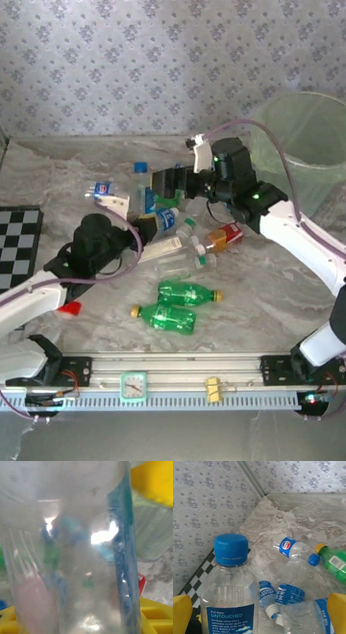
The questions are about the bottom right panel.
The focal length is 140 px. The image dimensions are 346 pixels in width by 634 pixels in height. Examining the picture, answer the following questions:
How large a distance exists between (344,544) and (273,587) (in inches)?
8.93

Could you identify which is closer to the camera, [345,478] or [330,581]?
[330,581]

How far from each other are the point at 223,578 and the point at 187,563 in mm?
588

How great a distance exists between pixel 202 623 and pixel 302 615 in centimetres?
19.3

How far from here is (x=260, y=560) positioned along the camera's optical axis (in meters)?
0.508

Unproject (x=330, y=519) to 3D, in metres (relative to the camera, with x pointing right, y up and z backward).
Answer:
(0.222, 0.087, -0.439)

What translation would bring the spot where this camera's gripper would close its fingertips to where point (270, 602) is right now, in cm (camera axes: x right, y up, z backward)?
(2.6, -10.1, -25.6)

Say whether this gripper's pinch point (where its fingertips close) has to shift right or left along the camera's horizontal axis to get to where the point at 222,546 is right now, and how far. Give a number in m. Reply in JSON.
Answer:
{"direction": "left", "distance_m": 0.032}

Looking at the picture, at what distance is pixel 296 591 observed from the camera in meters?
0.319

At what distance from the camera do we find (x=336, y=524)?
1.377 feet

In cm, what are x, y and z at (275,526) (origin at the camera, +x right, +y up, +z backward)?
(6.5, 8.2, -56.0)

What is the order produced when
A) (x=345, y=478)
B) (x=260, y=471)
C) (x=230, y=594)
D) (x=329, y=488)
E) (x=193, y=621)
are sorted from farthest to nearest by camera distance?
(x=260, y=471)
(x=329, y=488)
(x=345, y=478)
(x=193, y=621)
(x=230, y=594)

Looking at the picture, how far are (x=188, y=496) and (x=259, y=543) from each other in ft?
1.132

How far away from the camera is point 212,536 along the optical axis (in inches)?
26.52

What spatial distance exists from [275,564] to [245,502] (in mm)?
425

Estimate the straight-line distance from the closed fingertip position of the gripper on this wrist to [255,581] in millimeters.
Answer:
43

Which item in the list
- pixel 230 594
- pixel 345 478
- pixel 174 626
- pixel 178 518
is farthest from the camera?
pixel 178 518

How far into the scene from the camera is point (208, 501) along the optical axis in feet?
2.031

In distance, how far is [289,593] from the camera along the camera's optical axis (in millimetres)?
317

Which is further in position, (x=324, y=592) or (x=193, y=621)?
(x=324, y=592)

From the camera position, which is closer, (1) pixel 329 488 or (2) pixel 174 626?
(2) pixel 174 626

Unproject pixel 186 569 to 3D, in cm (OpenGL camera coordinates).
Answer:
(-33.4, -10.1, -63.4)

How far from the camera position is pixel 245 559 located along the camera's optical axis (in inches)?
5.06

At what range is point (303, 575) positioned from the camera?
34.3 centimetres

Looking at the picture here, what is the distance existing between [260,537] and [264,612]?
11.53 inches

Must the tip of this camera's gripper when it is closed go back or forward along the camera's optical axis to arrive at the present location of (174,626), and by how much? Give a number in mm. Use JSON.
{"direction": "back", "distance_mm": 18}

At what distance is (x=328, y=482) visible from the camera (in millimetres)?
488
